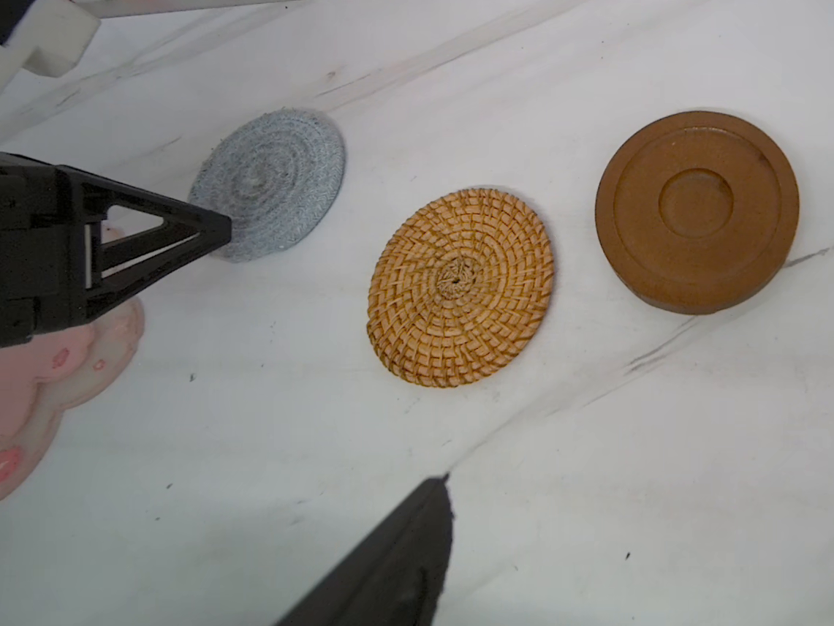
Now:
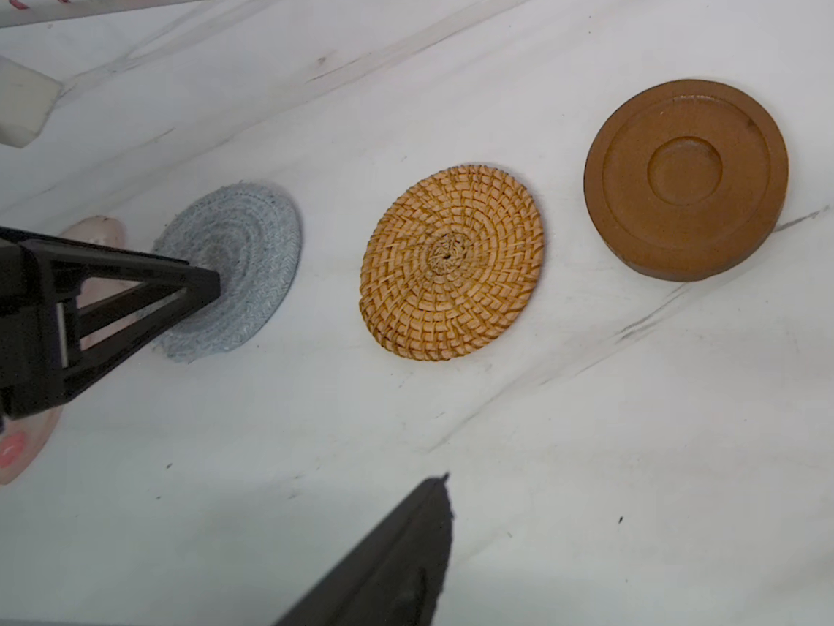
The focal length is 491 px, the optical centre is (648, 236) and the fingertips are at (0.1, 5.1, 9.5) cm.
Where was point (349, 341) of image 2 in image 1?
[355, 363]
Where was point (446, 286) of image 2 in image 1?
[455, 312]
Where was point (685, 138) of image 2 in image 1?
[697, 170]
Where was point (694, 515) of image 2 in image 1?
[702, 552]
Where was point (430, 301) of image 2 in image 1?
[439, 326]
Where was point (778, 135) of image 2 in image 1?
[789, 171]
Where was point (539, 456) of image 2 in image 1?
[547, 488]
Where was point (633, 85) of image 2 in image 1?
[645, 114]
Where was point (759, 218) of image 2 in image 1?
[769, 253]
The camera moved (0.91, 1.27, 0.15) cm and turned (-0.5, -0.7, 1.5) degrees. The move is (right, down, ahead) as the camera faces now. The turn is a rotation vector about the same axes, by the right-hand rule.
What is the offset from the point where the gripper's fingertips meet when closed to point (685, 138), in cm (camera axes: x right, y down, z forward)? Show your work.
Same point in image 1: (697, 170)
Lens distortion: small, but non-square pixels can throw off triangulation
Depth ≈ 27.2 cm
Right of the camera ≈ 2.1 cm
Down from the camera ≈ -5.0 cm
Offset = (right, down, depth) - fingertips = (2.1, -5.0, 27.2) - (0.1, 5.1, 9.5) = (2.0, -10.1, 17.7) cm
Between the fingers? no
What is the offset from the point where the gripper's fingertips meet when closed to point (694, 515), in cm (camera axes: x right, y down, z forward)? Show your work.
Same point in image 1: (702, 552)
Lens distortion: small, but non-square pixels can throw off triangulation
Depth ≈ 20.6 cm
Right of the camera ≈ 2.0 cm
Down from the camera ≈ 11.0 cm
Offset = (right, down, depth) - fingertips = (2.0, 11.0, 20.6) - (0.1, 5.1, 9.5) = (1.9, 5.9, 11.1) cm
Between the fingers? no
